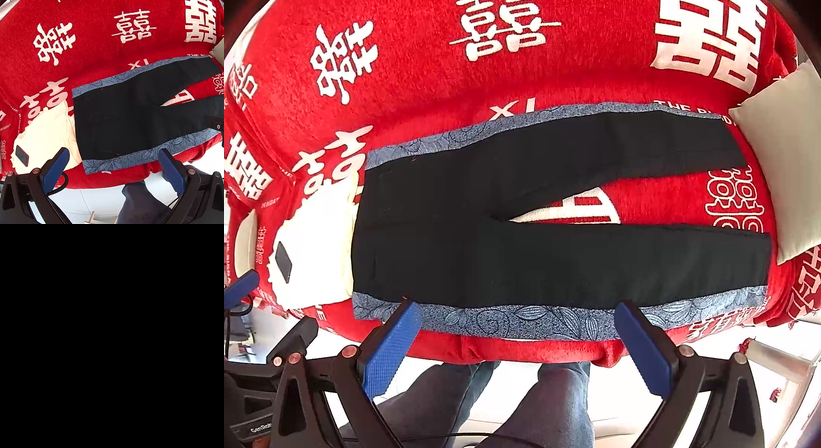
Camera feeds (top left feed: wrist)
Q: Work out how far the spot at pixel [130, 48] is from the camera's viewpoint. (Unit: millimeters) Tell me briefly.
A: The depth is 415 millimetres.
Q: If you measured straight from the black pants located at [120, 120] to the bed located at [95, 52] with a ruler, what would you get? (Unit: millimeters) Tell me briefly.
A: Approximately 302 millimetres.
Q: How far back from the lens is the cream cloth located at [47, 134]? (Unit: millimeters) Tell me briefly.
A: Estimated at 405 millimetres.
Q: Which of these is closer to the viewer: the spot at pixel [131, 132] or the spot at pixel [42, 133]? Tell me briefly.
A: The closer one is the spot at pixel [131, 132].
